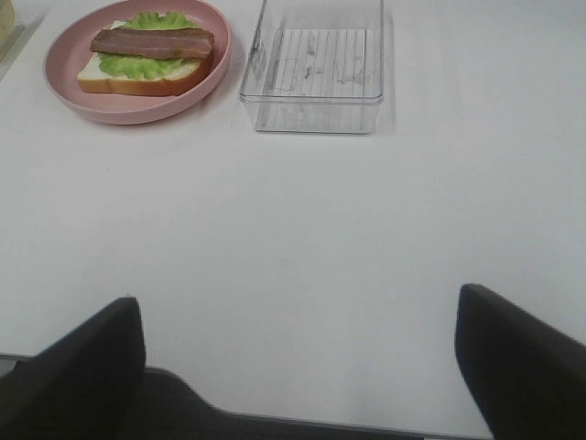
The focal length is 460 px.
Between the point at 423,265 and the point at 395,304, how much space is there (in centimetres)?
4.1

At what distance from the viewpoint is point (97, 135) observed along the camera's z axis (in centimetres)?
47.0

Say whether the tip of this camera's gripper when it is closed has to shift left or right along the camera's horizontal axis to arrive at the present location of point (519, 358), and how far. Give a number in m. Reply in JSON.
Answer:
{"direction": "right", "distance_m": 0.045}

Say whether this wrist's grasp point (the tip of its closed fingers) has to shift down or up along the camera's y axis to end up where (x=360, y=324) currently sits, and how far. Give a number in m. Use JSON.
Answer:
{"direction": "down", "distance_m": 0.058}

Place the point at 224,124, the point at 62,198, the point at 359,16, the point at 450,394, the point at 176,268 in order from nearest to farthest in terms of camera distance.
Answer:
the point at 450,394 < the point at 176,268 < the point at 62,198 < the point at 224,124 < the point at 359,16

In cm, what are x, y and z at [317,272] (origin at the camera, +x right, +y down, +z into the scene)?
(1.9, 5.5, 36.4)

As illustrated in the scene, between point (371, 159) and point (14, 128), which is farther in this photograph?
point (14, 128)

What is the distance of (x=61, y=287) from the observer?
37.3 centimetres

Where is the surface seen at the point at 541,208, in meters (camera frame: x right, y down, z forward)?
(0.206, 0.004, 0.384)

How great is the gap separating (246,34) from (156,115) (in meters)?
0.17

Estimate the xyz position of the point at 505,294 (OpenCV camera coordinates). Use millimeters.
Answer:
(158, 68, 344)

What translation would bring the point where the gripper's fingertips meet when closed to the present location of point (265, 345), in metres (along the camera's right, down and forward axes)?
(-0.021, 0.072, 0.215)

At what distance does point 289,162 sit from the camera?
0.43 meters

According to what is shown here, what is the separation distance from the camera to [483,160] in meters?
0.42

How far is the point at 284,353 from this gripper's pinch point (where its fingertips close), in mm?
224

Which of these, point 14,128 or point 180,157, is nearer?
point 180,157

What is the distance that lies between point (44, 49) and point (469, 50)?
0.50m

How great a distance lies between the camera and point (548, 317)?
0.33 m

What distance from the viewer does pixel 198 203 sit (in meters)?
0.41

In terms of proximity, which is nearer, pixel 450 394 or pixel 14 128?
pixel 450 394

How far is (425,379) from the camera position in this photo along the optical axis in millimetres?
314

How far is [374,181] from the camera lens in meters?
0.41

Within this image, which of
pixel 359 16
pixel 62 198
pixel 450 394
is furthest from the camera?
pixel 359 16

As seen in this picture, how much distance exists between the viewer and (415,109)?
459 mm

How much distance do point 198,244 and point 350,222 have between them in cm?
13.0

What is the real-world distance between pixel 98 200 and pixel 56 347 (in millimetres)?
357

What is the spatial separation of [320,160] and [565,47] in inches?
11.86
